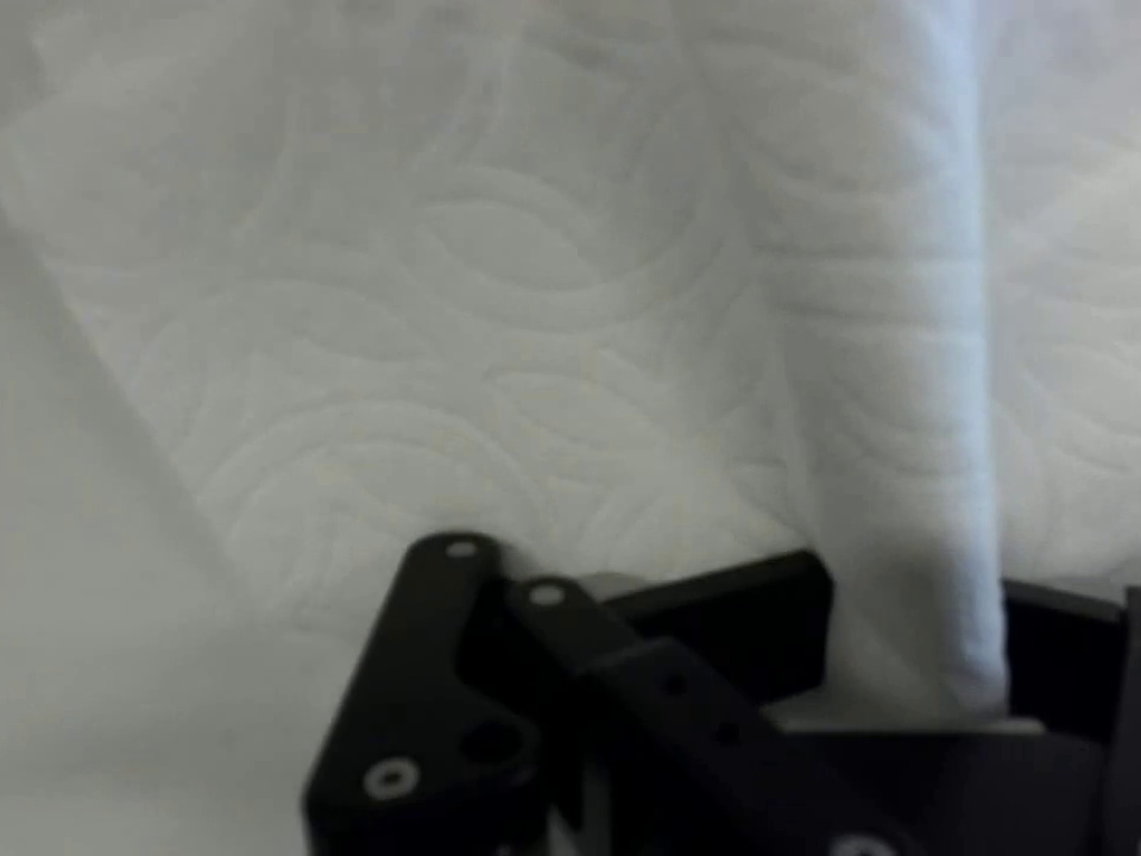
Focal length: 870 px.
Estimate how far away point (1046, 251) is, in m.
0.123
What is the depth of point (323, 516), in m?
0.133
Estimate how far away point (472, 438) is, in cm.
13.1
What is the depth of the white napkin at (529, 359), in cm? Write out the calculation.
Physical size ≈ 12.5 cm
Edge pixels: (102, 359), (984, 359)
Apparent size = 984 − 102 = 882 px
Distance = focal length × physical size / apparent size = 870 × 12.5 / 882 = 12.3 cm
